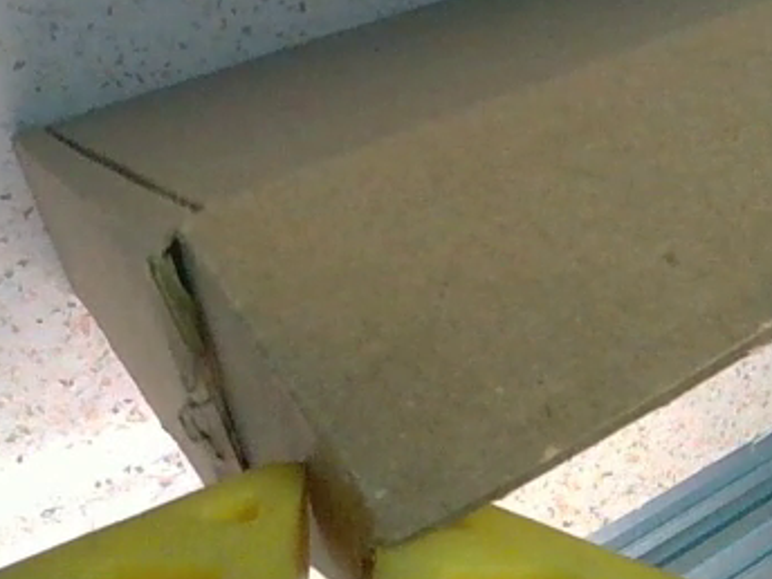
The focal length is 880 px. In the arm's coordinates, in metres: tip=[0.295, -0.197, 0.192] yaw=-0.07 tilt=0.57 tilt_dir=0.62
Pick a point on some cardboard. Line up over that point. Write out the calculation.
Cardboard: at (414, 252)
Spot straight below the gripper: (245, 428)
Offset right in the picture ≈ 0.018 m
Offset up in the picture ≈ 0.024 m
Picture right, in the arm's axes = (cos(yaw), sin(yaw)) = (cos(-0.07), sin(-0.07)) = (0.998, -0.070)
Picture up, in the arm's axes = (-sin(yaw), cos(yaw)) = (0.070, 0.998)
Move = offset right * picture right + offset up * picture up = 0.018 * (0.998, -0.070) + 0.024 * (0.070, 0.998) = (0.020, 0.023) m
New position = tip + move = (0.295, -0.197) + (0.020, 0.023) = (0.315, -0.174) m
Distance to move = sqrt(0.020^2 + 0.023^2) = 0.030 m
Lined up before moving (within 0.02 m)? 0.030 >= 0.02, so no
